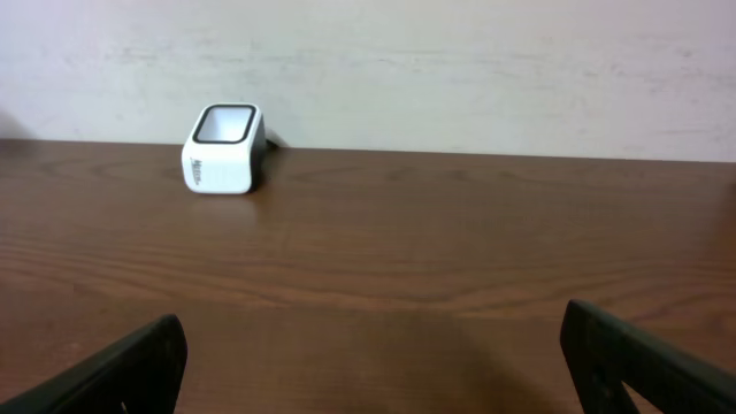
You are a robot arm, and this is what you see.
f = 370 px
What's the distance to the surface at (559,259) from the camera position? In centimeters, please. It's 38.2 centimeters away.
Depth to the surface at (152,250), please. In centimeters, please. It's 38.7 centimeters away.
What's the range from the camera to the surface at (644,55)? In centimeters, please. About 51.5 centimeters.
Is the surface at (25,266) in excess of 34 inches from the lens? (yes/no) no
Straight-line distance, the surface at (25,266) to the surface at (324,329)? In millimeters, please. 310 millimeters or so.
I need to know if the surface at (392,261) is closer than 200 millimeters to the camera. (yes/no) no
